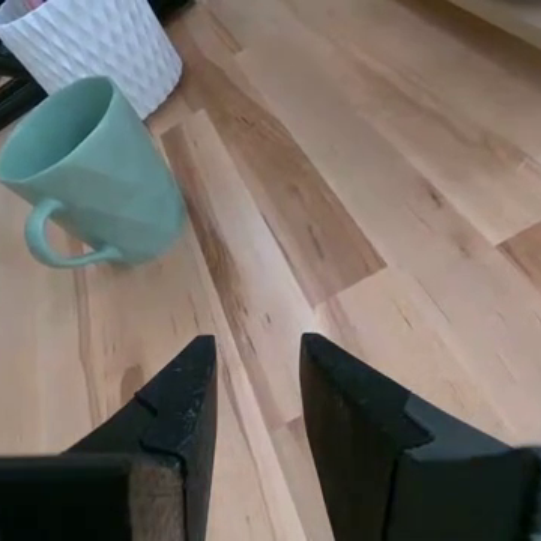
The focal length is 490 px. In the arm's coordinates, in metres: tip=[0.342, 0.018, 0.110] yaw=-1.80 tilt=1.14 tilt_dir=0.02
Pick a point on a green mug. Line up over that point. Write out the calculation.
Green mug: at (80, 164)
Where the gripper would land: (387, 499)
Error right in the picture ≈ -0.104 m
Error up in the picture ≈ 0.160 m
Picture right, in the arm's axes = (cos(yaw), sin(yaw)) = (cos(-1.80), sin(-1.80)) = (-0.227, -0.974)
Picture up, in the arm's axes = (-sin(yaw), cos(yaw)) = (0.974, -0.227)
Move = error right × picture right + error up × picture up = -0.104 × (-0.227, -0.974) + 0.160 × (0.974, -0.227) = (0.179, 0.065) m
Goal = tip + move = (0.342, 0.018) + (0.179, 0.065) = (0.521, 0.083) m
Length of the move = √(0.179² + 0.065²) = 0.190 m
Lined up already (within 0.02 m)? 0.190 ≥ 0.02, so no
